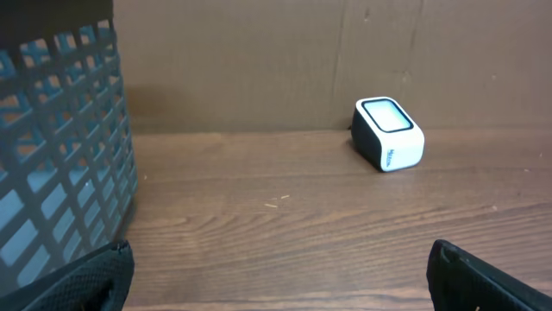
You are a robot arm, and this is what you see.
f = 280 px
**Question:** is the basket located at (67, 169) more right than the gripper fingers
(Y/N)
**Answer:** N.

**Question:** How far in the gripper's pointing direction does the basket lie beyond the fingertips in centimetres? Reply in plain English.
**Answer:** About 11.3 cm.

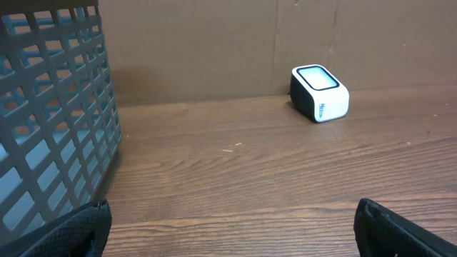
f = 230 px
**Question:** is the basket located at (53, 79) more right than the gripper fingers
(Y/N)
**Answer:** N.

**Question:** How far in the gripper's pointing direction does the basket lie beyond the fingertips in centimetres? Reply in plain English.
**Answer:** About 13.3 cm.

